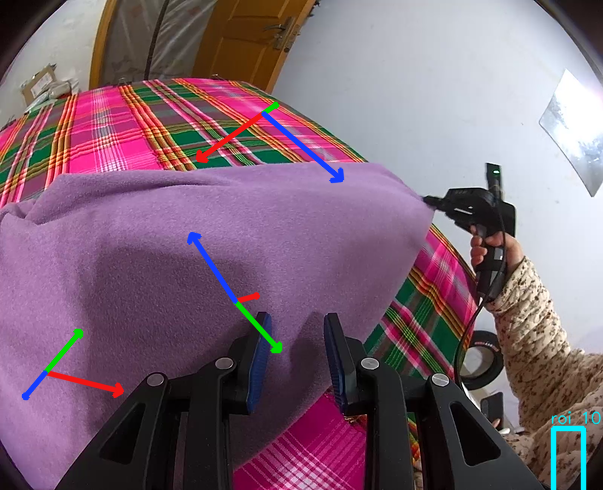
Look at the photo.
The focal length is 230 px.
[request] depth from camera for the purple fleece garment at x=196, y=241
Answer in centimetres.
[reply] Close to 11.8 cm.
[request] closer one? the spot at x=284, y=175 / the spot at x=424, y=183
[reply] The spot at x=284, y=175 sits closer.
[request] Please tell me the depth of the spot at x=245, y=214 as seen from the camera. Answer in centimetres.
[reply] Around 14.8 cm.
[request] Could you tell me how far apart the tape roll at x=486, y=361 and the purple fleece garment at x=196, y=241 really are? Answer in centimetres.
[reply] Looks like 141.9 cm.
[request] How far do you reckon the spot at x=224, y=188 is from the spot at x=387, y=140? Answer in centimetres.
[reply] About 96.9 cm apart.
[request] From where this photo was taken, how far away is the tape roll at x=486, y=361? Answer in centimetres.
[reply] It's about 86.4 cm away.
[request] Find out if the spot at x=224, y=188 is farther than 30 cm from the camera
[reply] no
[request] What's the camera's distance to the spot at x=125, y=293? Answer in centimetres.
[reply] About 9.0 cm.
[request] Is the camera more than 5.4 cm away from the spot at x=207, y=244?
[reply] yes
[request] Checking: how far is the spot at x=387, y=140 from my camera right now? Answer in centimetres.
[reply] 87.5 cm, roughly.
